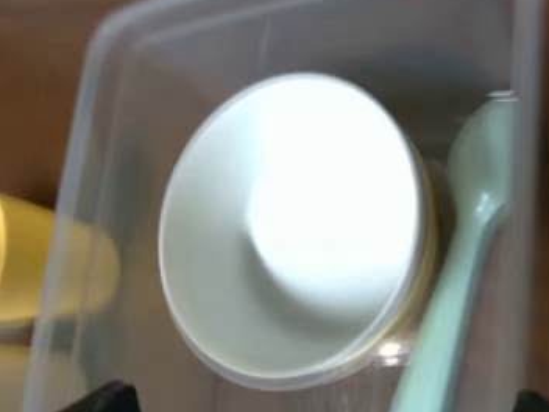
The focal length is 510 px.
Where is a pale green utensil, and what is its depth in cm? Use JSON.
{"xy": [484, 142], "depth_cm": 22.2}
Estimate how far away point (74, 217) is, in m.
0.21
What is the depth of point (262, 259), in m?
0.23
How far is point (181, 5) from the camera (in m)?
0.20
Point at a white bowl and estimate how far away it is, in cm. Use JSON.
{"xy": [293, 222], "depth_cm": 22.9}
